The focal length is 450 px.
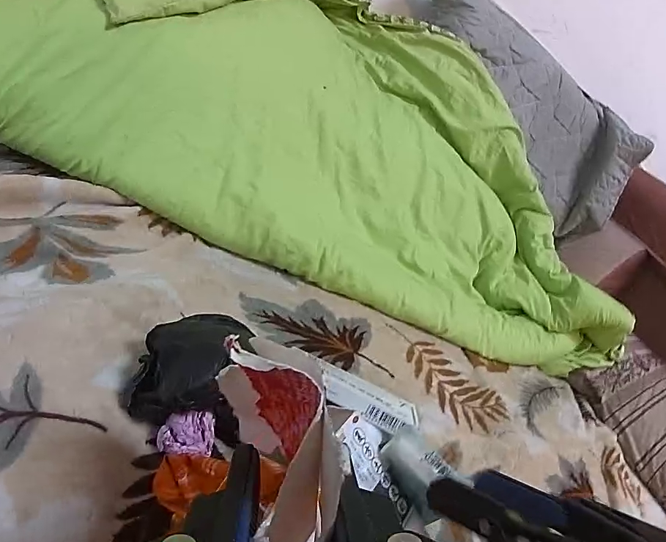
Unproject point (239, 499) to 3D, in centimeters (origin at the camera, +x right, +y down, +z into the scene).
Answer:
(-1.9, 4.7, 8.3)

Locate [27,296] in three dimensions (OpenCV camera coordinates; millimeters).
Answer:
(-185, 9, 229)

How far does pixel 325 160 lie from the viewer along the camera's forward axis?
0.550 meters

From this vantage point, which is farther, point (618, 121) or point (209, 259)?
point (618, 121)

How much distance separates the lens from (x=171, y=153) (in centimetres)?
41.9

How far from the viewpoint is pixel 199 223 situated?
1.422ft

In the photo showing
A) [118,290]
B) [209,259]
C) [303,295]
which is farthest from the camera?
[303,295]

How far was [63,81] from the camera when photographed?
1.169 ft

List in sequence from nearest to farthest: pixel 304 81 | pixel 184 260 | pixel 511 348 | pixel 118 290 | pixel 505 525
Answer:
1. pixel 505 525
2. pixel 118 290
3. pixel 184 260
4. pixel 304 81
5. pixel 511 348

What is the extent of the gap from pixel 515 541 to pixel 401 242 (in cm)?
47.4

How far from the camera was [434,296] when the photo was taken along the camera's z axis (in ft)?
1.876

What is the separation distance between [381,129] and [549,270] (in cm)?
37.4

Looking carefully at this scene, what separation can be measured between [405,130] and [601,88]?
793 mm

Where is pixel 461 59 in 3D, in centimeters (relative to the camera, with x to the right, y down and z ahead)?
(23.3, -38.5, 72.9)

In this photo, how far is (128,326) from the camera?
24.4cm

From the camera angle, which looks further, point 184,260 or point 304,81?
point 304,81

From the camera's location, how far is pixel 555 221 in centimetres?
99.3

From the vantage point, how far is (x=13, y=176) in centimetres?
31.1

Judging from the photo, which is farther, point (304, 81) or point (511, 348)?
point (511, 348)

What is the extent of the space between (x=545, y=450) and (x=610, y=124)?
2.713ft

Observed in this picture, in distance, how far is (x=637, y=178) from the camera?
1.023 m

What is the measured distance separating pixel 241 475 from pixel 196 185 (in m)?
0.381

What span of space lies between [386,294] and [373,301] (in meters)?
0.019
